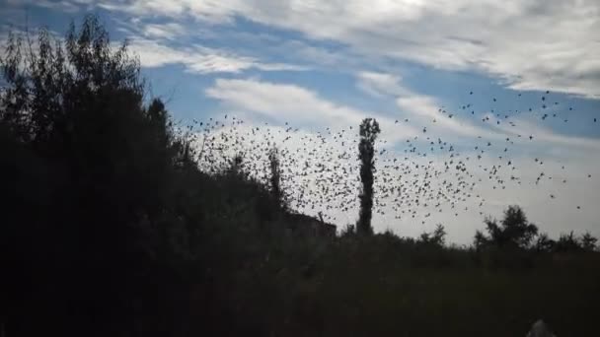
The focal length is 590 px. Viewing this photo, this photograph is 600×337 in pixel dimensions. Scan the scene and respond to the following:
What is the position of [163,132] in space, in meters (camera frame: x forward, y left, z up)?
(10.95, 2.55, 0.67)

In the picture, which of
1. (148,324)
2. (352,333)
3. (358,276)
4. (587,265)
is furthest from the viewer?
(587,265)

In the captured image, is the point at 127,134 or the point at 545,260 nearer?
the point at 127,134

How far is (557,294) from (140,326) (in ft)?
36.0

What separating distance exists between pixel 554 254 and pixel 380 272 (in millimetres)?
9487

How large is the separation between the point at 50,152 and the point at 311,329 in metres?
5.88

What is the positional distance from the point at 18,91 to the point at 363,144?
28.3 m

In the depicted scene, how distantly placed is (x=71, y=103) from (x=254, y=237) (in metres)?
4.10

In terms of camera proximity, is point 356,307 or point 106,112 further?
point 356,307

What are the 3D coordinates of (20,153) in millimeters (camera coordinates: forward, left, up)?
(9031, 4306, 235)

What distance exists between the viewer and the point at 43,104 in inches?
406

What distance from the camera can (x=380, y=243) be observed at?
24.5 meters

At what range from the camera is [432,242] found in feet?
81.8

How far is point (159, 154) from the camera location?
1016cm

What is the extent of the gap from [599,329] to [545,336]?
184 inches

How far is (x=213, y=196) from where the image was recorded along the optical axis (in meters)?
11.1

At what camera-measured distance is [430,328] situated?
40.2 ft

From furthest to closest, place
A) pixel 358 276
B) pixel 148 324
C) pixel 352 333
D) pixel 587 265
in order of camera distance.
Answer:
1. pixel 587 265
2. pixel 358 276
3. pixel 352 333
4. pixel 148 324

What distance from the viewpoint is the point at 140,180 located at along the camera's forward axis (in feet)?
32.0

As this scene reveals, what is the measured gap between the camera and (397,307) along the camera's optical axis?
13.3 m

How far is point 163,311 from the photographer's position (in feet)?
31.9

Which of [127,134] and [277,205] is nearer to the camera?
[127,134]

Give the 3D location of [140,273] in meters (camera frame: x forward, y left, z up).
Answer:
(9.52, 2.59, -1.71)
